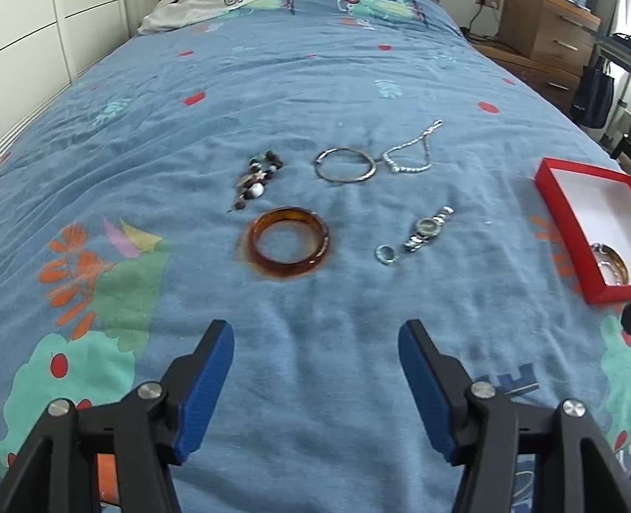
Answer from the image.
- How far does the camera sit from the silver watch seen at (426, 228)?
- Approximately 314 millimeters.
- Seen from the camera, which is farther off, point (80, 71) or the blue bedspread seen at (321, 101)?
- Point (80, 71).
- Point (85, 47) is how far from the camera?
- Approximately 1073 millimeters.
- How far into the scene is point (359, 254), counting from the camera?
- Approximately 298 millimeters.
- Which is closest to the camera between point (131, 108) and point (536, 373)?
- Point (536, 373).
- How far off is point (268, 71) from whoever took this picture?
- Approximately 582 millimeters.
